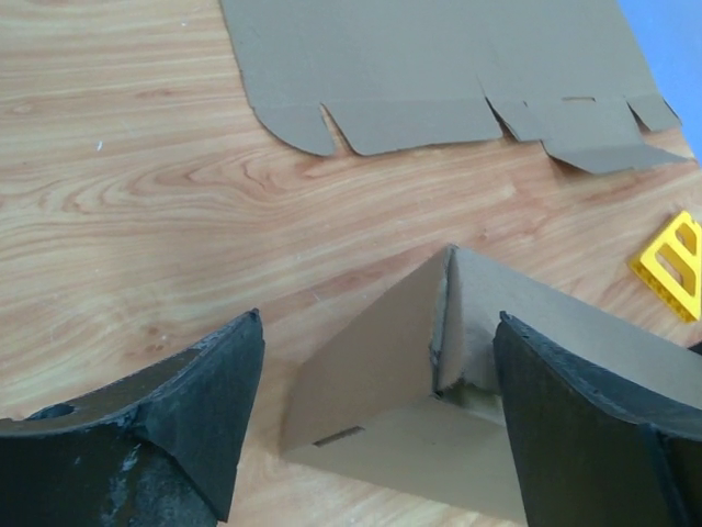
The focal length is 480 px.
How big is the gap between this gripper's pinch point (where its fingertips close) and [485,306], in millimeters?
41

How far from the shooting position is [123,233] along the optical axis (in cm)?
31.2

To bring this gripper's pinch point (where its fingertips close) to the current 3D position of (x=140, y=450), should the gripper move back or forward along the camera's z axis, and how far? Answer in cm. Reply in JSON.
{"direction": "back", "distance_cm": 7.4}

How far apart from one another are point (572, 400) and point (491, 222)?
0.360m

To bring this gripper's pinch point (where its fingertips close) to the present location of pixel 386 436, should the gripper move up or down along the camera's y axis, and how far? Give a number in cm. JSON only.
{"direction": "down", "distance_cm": 5.6}

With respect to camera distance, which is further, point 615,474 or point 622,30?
point 622,30

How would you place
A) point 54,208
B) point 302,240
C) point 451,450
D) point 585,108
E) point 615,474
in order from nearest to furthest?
point 615,474 → point 451,450 → point 54,208 → point 302,240 → point 585,108

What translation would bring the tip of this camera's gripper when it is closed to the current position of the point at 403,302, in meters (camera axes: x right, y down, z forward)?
(0.014, -0.002, 0.054)

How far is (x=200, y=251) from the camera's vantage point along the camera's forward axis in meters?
0.326

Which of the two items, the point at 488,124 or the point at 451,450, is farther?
the point at 488,124

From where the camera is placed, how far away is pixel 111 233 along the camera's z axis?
30.9 cm

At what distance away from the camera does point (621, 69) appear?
1.946ft

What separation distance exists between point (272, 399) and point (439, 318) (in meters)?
0.178

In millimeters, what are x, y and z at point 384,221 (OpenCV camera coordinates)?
(28, -34, 388)

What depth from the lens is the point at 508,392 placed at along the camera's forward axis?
129mm

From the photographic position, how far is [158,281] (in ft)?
1.017

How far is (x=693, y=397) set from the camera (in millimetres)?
178

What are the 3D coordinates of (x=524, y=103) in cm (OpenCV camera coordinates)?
(18.8, -17.3, 50.0)

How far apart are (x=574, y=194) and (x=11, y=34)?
0.492 metres

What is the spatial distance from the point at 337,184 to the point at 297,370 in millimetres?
149

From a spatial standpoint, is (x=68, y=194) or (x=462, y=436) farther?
(x=68, y=194)

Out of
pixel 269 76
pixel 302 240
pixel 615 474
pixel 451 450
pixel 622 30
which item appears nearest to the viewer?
pixel 615 474

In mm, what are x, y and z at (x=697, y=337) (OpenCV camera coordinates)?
(379, 81, 489)

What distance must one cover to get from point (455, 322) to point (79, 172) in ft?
0.891

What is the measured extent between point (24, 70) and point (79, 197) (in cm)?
9.4

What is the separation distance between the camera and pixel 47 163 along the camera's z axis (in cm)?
30.9

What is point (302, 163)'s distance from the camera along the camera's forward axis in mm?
377
